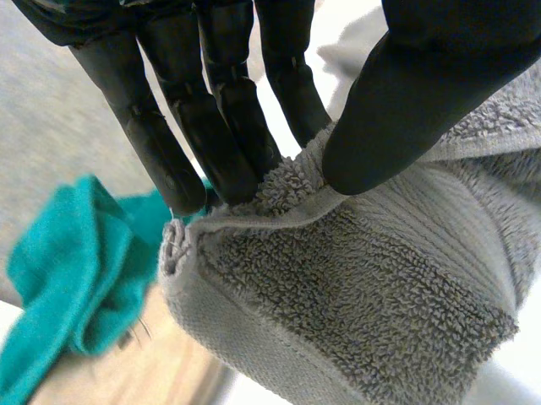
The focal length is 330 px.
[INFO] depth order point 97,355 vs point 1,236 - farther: point 1,236
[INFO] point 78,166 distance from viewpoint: 62.0cm
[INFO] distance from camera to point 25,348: 33.1cm
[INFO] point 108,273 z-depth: 33.9cm
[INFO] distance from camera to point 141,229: 40.6cm
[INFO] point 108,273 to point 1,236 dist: 40.3cm
